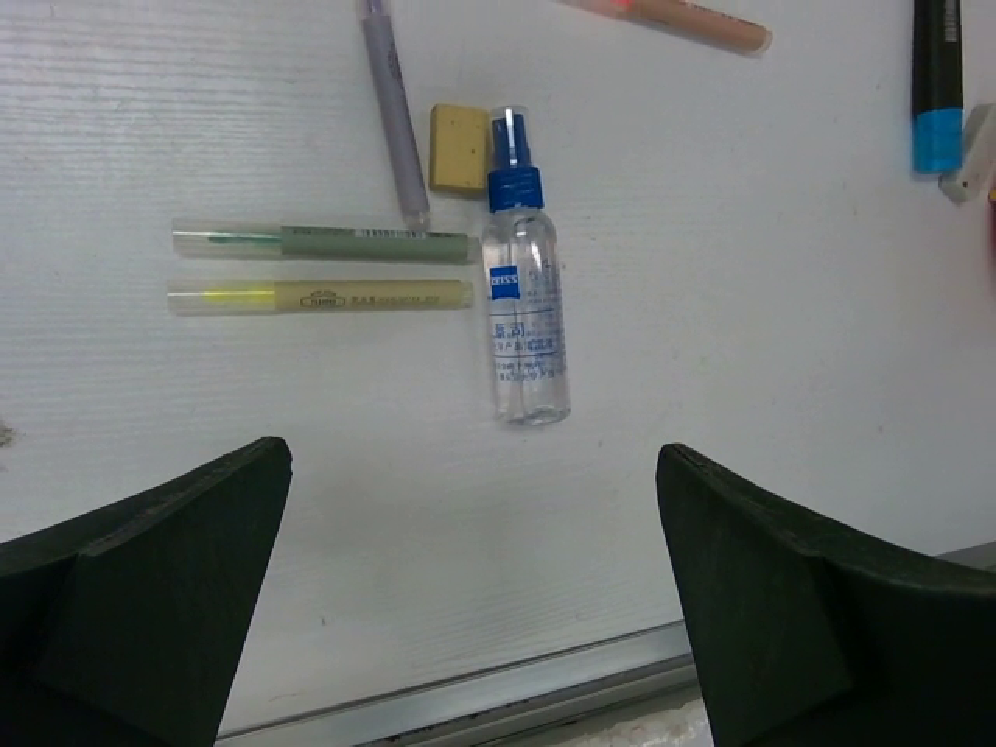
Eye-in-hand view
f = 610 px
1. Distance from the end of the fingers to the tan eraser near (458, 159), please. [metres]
About 0.15 m.
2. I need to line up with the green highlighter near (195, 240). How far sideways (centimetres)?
It comes to 11 cm left.
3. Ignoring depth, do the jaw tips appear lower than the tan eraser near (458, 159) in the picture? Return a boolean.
True.
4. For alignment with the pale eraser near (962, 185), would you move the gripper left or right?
My answer: right.
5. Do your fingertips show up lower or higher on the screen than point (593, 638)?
In the photo, the fingertips appear higher than point (593, 638).
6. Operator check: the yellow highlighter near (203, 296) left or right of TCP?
Hmm, left.
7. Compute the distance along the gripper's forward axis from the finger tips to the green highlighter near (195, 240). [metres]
0.10 m forward.
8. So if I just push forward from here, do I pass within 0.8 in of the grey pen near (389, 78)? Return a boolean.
false
